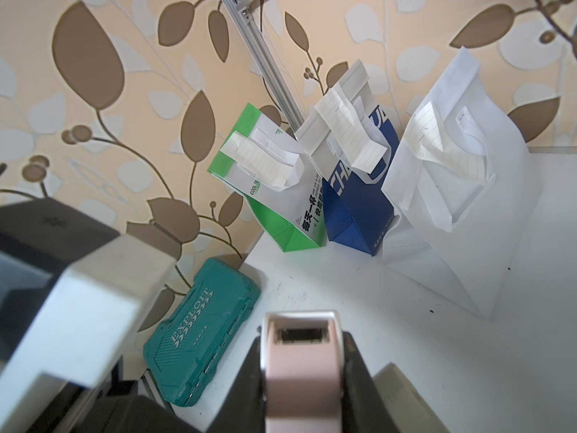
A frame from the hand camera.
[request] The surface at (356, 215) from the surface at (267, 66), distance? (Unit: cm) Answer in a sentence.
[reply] It's about 48.7cm.
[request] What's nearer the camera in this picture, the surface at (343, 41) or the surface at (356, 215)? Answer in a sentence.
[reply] I'd say the surface at (356, 215).
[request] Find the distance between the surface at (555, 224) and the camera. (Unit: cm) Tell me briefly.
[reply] About 34.7cm.
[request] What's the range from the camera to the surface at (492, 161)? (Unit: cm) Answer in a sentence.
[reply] That's 31.6cm.
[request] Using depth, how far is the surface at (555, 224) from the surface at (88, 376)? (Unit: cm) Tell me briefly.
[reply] Best guess: 53.5cm.
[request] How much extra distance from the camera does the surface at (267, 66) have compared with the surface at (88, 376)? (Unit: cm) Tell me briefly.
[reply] Roughly 58.8cm farther from the camera.
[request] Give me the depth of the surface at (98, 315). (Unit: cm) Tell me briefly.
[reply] 6.9cm.
